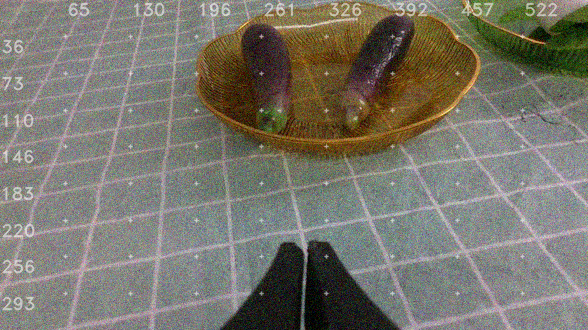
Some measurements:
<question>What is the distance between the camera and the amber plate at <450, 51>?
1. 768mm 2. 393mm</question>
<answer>2</answer>
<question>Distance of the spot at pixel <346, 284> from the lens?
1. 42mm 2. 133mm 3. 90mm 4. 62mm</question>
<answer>3</answer>
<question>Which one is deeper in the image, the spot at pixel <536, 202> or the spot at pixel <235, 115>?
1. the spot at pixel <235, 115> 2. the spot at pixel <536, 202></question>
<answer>1</answer>
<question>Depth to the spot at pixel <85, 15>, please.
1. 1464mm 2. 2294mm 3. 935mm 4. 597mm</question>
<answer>4</answer>
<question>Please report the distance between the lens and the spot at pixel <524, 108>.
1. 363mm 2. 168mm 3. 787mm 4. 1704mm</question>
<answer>1</answer>
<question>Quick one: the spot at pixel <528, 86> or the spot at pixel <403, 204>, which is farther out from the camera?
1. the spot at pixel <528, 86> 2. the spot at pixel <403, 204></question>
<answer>1</answer>
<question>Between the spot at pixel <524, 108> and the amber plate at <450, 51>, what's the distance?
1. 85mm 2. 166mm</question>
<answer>1</answer>
